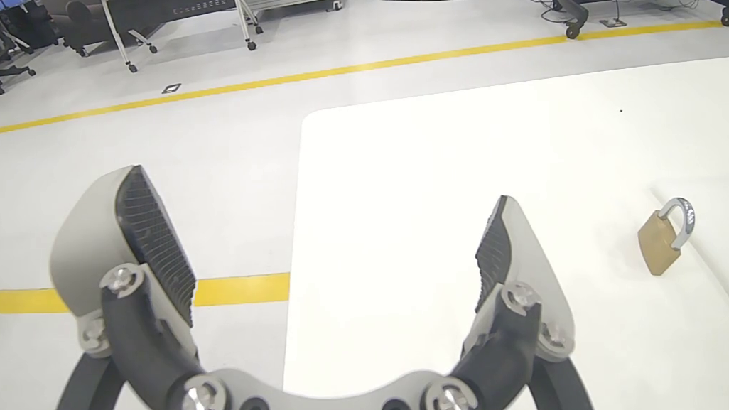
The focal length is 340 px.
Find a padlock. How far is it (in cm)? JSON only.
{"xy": [659, 246], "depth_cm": 26.3}
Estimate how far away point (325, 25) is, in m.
2.727
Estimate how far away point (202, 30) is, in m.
3.236
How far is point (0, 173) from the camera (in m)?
2.102
